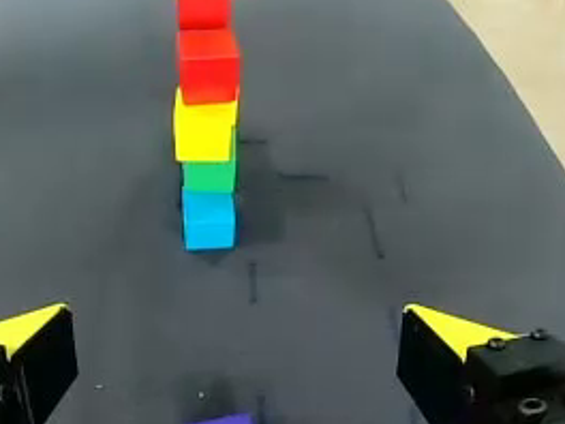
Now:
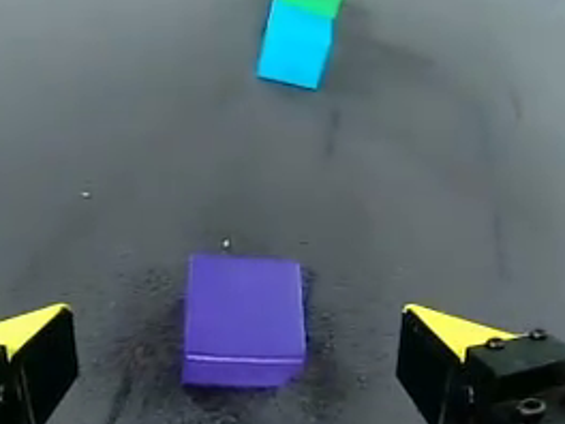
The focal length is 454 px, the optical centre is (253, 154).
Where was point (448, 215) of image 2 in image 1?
[353, 321]
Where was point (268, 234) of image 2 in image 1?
[227, 379]
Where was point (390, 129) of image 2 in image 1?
[297, 261]
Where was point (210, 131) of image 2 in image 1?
[166, 310]
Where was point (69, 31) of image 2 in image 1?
[30, 240]
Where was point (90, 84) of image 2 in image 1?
[66, 291]
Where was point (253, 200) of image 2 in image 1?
[210, 357]
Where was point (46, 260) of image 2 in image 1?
out of view
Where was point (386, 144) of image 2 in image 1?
[296, 277]
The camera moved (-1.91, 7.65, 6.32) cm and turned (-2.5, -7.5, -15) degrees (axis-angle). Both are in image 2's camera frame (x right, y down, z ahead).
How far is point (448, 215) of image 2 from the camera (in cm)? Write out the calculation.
In image 1: (353, 321)
Lens distortion: too large to triangulate
Depth by eye ≈ 18.1 cm
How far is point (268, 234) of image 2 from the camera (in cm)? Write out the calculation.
In image 1: (227, 379)
Lens distortion: too large to triangulate
Depth by eye ≈ 16.2 cm
